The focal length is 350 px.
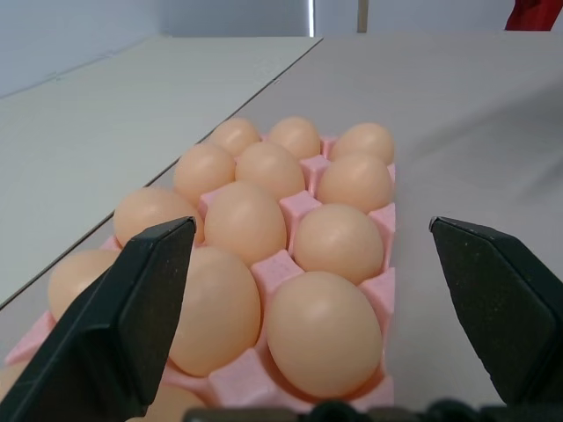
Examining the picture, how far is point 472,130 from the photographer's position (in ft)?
0.96

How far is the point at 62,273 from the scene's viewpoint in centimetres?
14.1

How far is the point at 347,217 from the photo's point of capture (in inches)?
5.76

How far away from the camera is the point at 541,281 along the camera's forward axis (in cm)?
6.5

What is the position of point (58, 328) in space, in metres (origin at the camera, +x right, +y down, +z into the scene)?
(-0.038, 0.020, 0.059)

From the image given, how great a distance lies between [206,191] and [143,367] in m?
0.14

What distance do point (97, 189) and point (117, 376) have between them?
24.5 cm

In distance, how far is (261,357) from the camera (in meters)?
0.12

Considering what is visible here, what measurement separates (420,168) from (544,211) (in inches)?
3.18

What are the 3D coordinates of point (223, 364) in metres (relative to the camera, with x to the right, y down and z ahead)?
(-0.020, 0.053, 0.121)

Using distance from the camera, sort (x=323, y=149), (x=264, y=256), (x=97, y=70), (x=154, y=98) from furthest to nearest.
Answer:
(x=97, y=70)
(x=154, y=98)
(x=323, y=149)
(x=264, y=256)

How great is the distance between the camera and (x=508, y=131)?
0.29 meters

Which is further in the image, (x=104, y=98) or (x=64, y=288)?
(x=104, y=98)

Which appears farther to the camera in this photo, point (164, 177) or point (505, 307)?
point (164, 177)

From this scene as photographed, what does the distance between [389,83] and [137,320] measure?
0.41 meters

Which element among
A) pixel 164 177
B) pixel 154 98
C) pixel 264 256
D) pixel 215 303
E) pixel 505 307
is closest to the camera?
pixel 505 307

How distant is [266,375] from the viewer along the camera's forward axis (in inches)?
4.47

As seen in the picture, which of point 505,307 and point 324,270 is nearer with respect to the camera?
point 505,307

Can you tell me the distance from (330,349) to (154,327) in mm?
62

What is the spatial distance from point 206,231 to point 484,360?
122mm

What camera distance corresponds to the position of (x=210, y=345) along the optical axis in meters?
0.12

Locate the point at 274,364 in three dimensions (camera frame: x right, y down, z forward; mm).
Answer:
(-2, 53, 121)

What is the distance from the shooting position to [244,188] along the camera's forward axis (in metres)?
0.17
